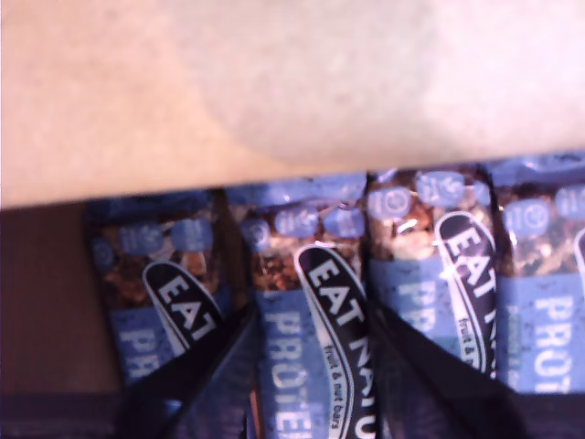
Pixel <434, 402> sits 3.1 in from the camera.
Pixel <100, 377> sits 5.0 in from the camera.
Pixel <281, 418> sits 5.1 in from the camera.
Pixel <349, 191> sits 4.7 in from the camera.
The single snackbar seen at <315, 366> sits 5.0 in from the camera.
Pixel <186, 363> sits 3.6 in from the camera.
